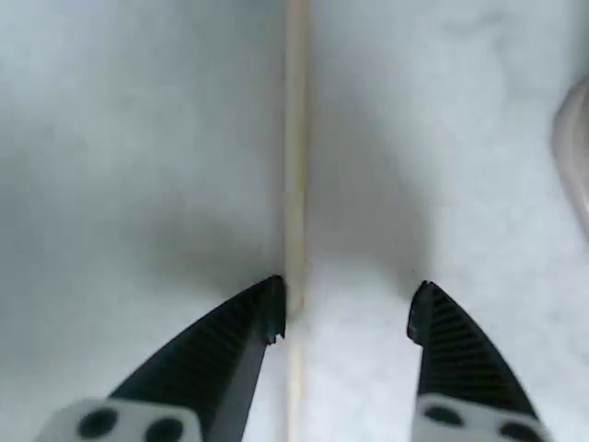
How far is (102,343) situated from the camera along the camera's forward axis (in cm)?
13.1

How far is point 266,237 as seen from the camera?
13.2cm

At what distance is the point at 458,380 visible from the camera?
0.290 ft

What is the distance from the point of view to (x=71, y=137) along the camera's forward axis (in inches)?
4.72

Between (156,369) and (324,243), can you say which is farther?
(324,243)

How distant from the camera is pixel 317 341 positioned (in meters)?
0.137

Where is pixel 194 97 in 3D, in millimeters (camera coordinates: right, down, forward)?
(-32, -36, 122)

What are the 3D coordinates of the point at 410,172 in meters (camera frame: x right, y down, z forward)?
(0.034, -0.015, 0.130)

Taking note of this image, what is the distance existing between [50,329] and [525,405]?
5.12 inches

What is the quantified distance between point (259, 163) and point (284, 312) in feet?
0.158

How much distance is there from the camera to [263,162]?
0.128 m

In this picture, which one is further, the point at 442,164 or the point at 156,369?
the point at 442,164

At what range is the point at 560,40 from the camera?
12.8cm

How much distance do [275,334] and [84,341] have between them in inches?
2.34

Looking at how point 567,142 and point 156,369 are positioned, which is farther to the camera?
point 567,142

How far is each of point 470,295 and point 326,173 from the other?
2.52 inches

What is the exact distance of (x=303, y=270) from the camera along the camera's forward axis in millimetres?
132

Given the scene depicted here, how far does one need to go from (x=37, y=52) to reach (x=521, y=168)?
0.148 meters

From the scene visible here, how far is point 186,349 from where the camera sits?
3.85 inches

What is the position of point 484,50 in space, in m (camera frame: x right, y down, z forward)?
(0.055, -0.052, 0.126)

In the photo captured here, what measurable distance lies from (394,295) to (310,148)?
55 millimetres
